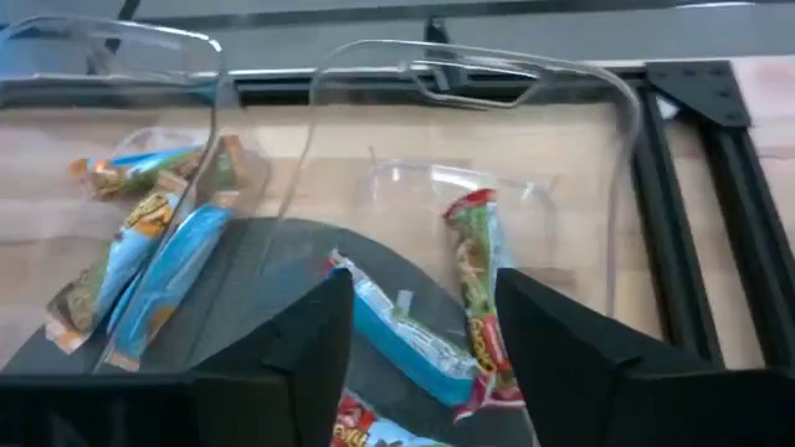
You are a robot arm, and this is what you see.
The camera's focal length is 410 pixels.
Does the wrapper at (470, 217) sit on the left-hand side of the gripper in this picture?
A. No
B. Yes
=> A.
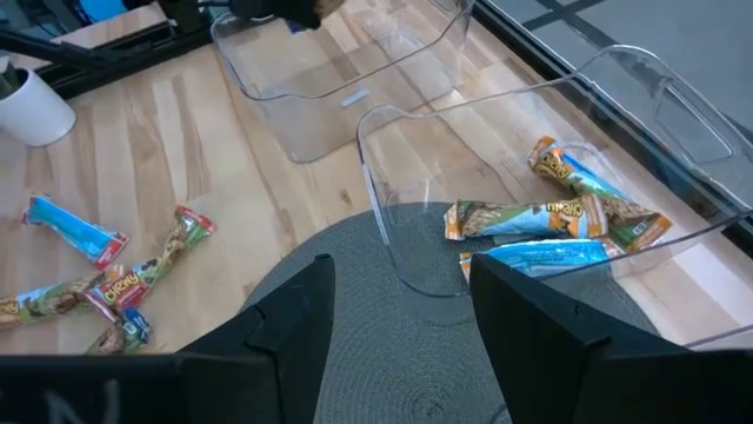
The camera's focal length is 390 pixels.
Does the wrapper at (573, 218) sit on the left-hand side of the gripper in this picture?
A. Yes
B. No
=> B.
